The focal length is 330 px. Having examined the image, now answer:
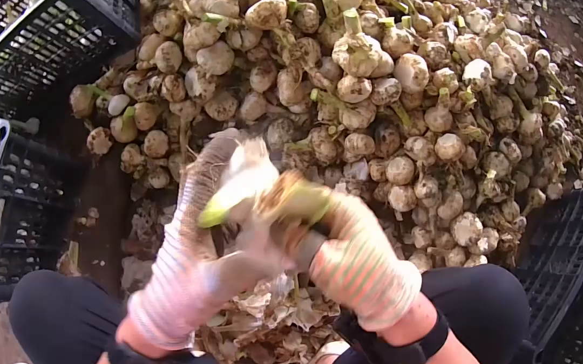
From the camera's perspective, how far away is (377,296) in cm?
21.3

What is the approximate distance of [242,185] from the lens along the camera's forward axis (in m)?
0.242

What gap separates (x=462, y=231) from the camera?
0.548m

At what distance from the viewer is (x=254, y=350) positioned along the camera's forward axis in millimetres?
570

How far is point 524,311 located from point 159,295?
0.349 metres

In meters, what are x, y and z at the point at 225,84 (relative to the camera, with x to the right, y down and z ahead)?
(-0.114, -0.175, 0.562)

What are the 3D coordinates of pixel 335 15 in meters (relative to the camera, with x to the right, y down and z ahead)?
(0.069, -0.264, 0.470)

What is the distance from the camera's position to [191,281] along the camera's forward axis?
0.203m

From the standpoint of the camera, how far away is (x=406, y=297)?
0.214 m

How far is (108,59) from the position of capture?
551 mm

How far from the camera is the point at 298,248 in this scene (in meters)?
0.229

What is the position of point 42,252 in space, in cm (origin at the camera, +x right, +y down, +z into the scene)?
(-46.6, 11.3, 48.3)

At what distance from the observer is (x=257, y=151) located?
9.79 inches

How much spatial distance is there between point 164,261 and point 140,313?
44mm
